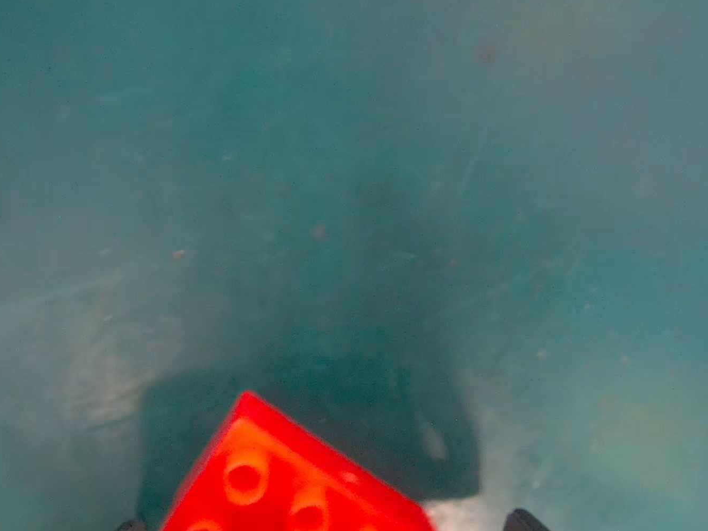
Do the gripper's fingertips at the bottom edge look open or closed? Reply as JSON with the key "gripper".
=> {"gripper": "open"}
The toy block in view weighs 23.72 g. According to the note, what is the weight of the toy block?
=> 23.72 g
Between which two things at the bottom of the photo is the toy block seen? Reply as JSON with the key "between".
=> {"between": "the two dark gripper fingertips"}
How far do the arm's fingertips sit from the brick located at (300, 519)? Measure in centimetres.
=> roughly 1.5 cm
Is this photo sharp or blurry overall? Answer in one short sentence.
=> The photo is blurry and out of focus overall.
